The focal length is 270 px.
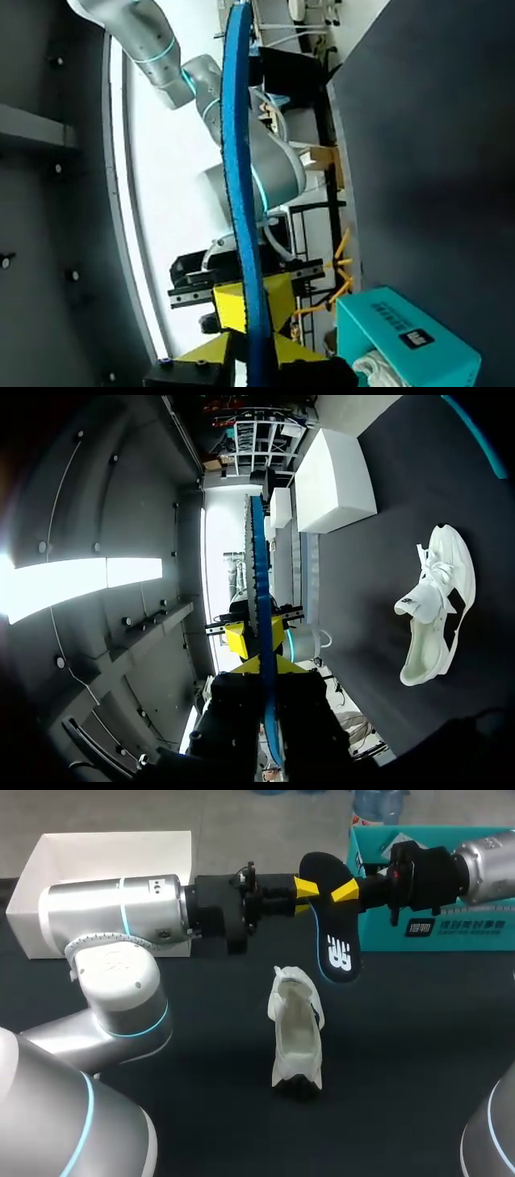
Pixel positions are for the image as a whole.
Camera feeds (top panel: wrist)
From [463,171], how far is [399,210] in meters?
0.25

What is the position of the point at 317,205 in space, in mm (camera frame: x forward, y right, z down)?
(3038, 686, 130)

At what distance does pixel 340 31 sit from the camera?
225.2 cm

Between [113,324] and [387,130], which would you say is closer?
[387,130]

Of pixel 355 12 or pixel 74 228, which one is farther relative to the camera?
pixel 74 228

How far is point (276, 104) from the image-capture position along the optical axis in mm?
2367

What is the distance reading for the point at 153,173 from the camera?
10.344ft

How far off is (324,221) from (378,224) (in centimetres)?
258.3

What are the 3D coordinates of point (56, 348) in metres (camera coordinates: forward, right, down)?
(1.899, -2.163, 1.549)

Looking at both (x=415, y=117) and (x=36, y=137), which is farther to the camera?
(x=36, y=137)

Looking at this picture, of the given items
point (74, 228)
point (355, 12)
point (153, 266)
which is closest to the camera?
point (355, 12)

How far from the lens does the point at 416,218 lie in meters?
0.51

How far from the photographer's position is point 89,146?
9.071ft

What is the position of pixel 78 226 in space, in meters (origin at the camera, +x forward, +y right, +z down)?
(2.739, -2.186, 0.322)

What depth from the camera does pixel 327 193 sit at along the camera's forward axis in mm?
3183

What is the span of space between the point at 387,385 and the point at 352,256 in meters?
0.52

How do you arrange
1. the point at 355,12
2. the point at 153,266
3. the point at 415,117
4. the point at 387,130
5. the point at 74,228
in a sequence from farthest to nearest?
the point at 153,266, the point at 74,228, the point at 355,12, the point at 387,130, the point at 415,117

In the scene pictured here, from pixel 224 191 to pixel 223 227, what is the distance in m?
0.05

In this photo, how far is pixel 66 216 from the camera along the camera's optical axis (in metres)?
2.69

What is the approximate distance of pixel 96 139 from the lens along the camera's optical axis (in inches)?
109.17

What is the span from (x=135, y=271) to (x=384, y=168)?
2.96m

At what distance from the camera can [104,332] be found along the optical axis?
2734 mm

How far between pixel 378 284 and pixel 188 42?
3.60 m
